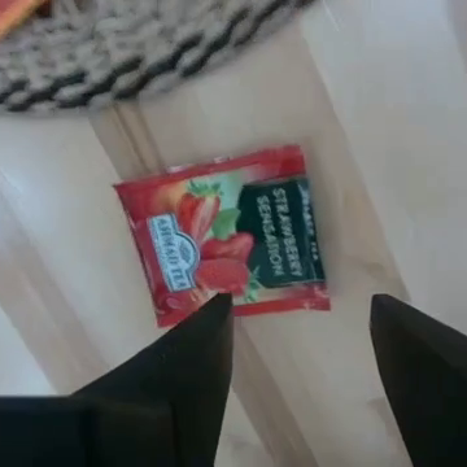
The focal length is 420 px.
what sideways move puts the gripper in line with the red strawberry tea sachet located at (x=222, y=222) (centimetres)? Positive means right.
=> -2.7
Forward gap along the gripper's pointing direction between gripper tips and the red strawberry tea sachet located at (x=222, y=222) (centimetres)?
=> 6.1
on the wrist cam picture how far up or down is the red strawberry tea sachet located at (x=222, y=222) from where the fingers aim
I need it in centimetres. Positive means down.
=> -0.2
